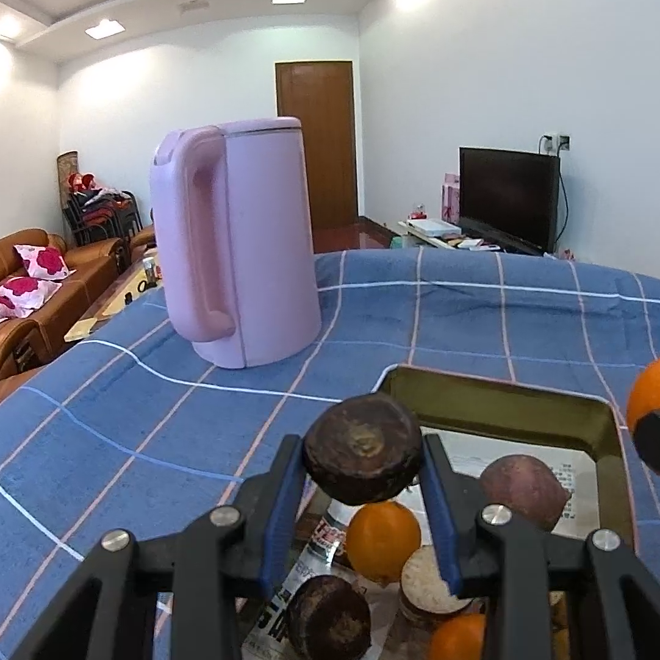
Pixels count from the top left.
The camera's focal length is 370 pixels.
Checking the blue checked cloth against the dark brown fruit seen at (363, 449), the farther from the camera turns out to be the blue checked cloth.
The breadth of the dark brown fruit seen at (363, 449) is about 35mm.
